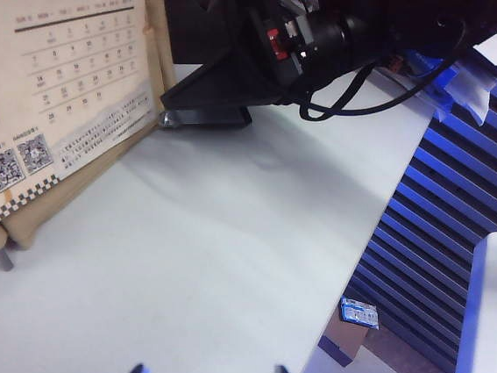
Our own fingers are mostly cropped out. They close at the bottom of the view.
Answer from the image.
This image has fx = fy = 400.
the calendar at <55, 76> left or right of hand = left
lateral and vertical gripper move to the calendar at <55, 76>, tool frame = 4.0 in left, 1.4 in up
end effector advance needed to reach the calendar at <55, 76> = 6.7 in
